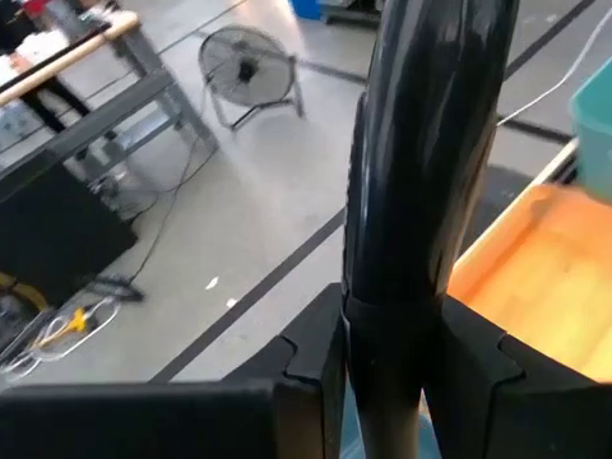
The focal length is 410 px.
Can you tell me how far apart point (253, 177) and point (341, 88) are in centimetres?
83.9

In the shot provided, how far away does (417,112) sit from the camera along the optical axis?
61 mm

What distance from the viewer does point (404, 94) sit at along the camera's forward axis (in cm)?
6.1

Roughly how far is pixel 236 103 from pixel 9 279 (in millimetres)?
1503

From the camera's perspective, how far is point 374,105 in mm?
65

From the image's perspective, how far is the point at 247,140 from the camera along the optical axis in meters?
2.586

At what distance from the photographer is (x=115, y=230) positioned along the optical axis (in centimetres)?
221.8

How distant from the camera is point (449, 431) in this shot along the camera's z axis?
7.5 cm

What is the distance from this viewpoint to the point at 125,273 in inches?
84.90

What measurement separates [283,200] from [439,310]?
6.586 feet

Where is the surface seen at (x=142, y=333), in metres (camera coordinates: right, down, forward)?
(-0.702, 0.448, 1.841)

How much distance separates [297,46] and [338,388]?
11.424ft

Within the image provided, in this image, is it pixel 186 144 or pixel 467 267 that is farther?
pixel 186 144

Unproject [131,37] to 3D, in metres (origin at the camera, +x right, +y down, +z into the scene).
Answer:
(-0.881, -0.979, 2.186)

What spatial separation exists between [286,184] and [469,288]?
1.766 metres

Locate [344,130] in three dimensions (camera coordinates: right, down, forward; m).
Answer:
(0.220, -0.550, 2.291)

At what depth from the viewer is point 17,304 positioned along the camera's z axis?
2.111 meters

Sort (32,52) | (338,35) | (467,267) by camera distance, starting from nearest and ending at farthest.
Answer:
(467,267)
(32,52)
(338,35)

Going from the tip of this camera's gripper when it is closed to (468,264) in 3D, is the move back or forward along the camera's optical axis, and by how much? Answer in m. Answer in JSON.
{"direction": "forward", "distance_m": 0.321}

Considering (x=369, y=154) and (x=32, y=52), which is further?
(x=32, y=52)

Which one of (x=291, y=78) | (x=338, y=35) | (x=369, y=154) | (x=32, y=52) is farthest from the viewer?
(x=338, y=35)

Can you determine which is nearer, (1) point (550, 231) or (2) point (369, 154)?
(2) point (369, 154)

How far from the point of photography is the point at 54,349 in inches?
77.64

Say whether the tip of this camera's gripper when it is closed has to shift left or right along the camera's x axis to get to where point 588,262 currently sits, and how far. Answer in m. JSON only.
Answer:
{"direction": "right", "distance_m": 0.292}

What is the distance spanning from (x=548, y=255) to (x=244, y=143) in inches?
90.43

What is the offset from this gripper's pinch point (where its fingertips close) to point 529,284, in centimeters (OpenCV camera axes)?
(22.9, 4.2, 32.8)

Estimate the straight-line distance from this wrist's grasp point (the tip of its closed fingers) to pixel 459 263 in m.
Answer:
0.344
